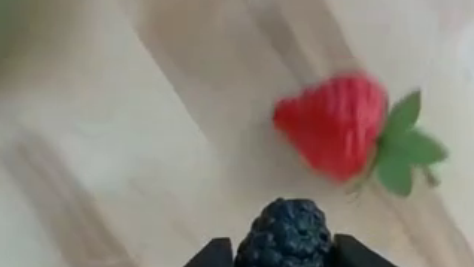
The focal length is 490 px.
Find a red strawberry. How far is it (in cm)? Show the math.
Pixel: (328, 121)
Endpoints: (319, 84), (361, 172)
Size in pixels = √((361 − 319)² + (172 − 84)²) = 98 px
Actual size ≈ 2.9 cm
Depth = focal length × actual size ÷ size in pixels = 490 × 2.9 ÷ 98 = 14.5 cm
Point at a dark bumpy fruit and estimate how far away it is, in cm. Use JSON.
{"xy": [282, 263], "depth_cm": 9.3}
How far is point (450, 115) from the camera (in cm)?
16.9
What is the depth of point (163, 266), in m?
0.168
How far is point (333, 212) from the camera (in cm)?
16.9
